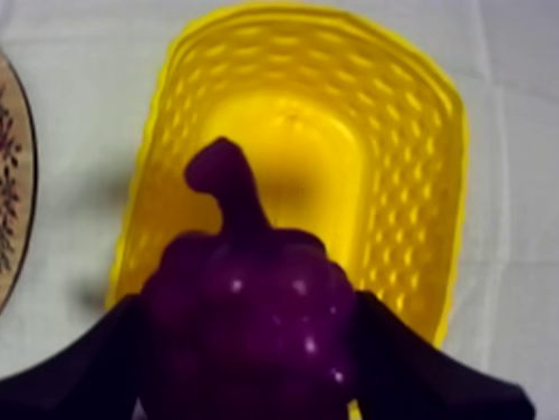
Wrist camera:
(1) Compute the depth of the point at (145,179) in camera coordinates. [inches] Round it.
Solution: 8 in
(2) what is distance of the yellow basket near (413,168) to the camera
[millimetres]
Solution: 287 mm
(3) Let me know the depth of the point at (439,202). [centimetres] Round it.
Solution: 25 cm
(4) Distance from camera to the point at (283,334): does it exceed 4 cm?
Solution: yes
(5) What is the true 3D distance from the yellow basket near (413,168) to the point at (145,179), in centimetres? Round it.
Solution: 18 cm
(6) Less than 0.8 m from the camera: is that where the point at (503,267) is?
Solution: yes
